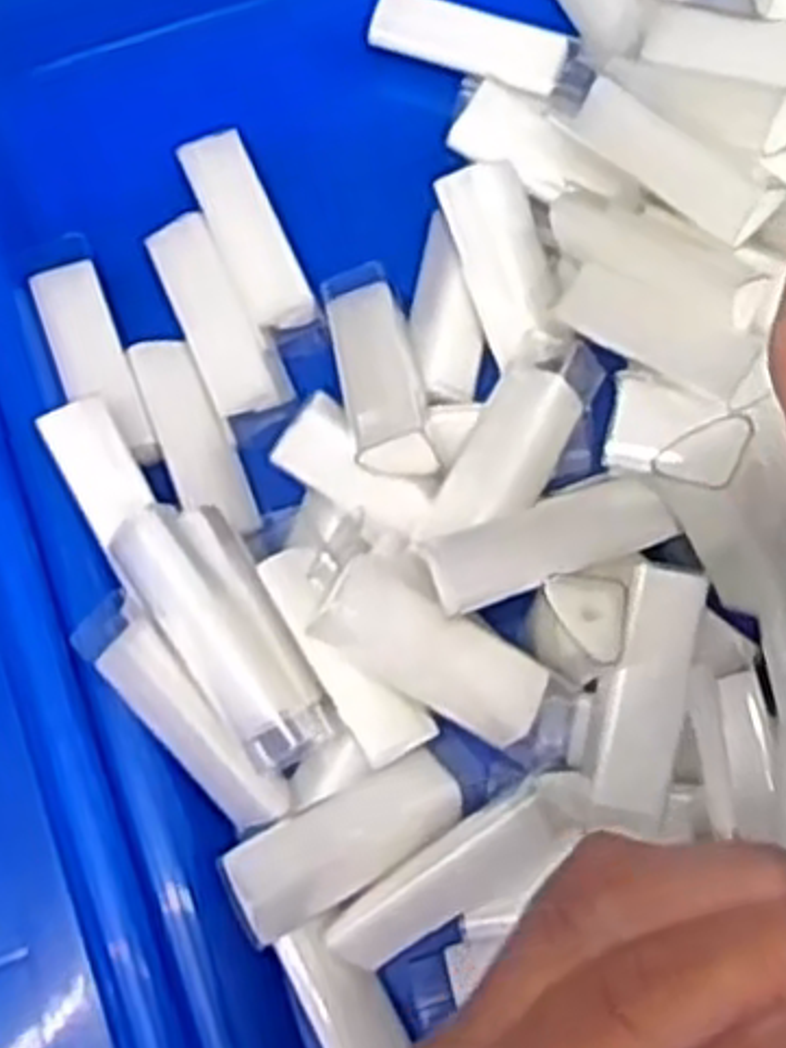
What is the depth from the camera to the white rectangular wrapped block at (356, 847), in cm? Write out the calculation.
Edge pixels: (236, 905), (455, 780)
Physical span parallel to the image plane ≈ 5.9 cm
Span in pixels = √((455 − 236)² + (905 − 780)²) = 252 px
Focal length ≈ 1330 px
Depth = focal length × physical span / span in pixels = 1330 × 5.9 / 252 = 31.1 cm
